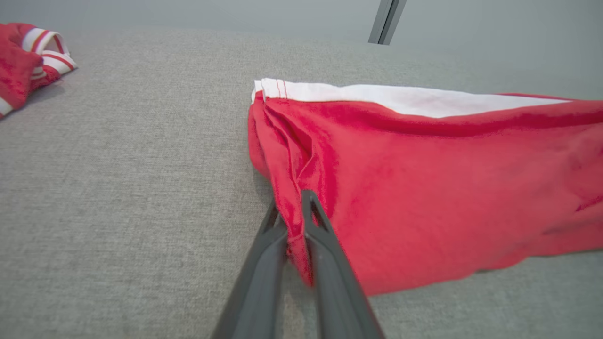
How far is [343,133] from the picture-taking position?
6.29 inches

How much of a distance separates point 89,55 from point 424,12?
689mm

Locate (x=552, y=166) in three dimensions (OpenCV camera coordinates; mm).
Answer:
(177, -10, 154)

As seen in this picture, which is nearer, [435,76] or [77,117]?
[77,117]

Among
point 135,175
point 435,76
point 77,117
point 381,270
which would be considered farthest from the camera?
point 435,76

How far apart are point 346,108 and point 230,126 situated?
85 mm

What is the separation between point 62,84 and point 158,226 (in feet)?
0.584

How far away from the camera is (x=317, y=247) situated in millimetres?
73

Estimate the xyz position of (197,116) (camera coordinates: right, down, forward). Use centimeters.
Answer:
(-7.8, -4.9, 17.3)

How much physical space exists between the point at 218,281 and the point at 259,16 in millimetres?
607

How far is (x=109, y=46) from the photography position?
0.235 meters

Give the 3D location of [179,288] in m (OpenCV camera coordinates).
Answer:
(-0.057, 0.051, 0.106)

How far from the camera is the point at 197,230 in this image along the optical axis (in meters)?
0.122

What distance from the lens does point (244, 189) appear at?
13.8 cm

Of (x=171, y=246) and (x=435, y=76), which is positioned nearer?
(x=171, y=246)

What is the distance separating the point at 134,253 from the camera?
0.366 ft

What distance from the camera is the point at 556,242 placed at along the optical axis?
5.50 inches

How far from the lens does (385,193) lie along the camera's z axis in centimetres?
13.9

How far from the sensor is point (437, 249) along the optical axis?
0.403ft

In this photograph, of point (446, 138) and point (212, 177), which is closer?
point (212, 177)

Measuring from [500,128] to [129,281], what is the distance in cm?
25.8

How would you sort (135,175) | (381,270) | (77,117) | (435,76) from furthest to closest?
(435,76) → (77,117) → (135,175) → (381,270)

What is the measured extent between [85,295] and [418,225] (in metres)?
0.169
